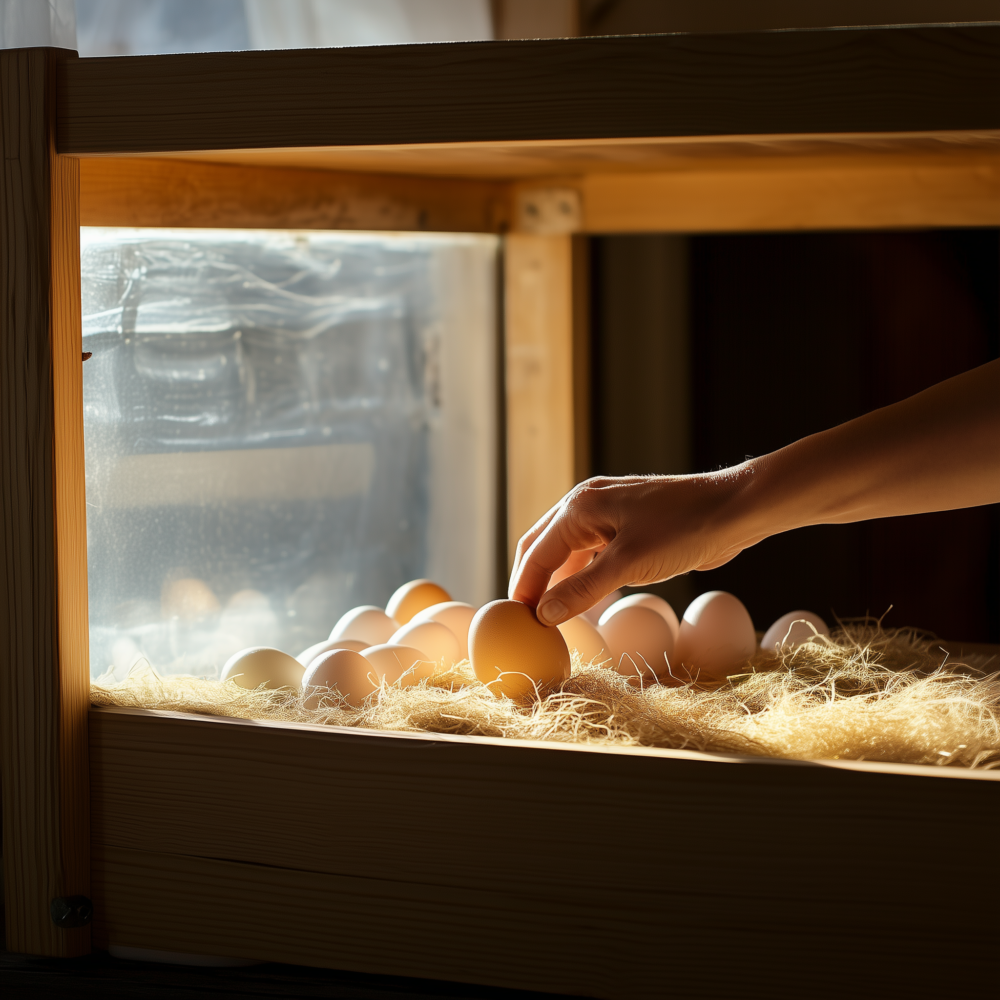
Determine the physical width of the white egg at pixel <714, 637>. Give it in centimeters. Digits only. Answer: 4.3
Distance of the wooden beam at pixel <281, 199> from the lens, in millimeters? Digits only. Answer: 988
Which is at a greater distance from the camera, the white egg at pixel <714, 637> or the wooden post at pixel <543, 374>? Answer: wooden post
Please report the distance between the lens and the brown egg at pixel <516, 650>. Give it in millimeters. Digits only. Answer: 831
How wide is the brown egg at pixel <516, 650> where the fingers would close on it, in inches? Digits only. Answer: 1.6
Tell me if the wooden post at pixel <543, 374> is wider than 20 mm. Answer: Yes.
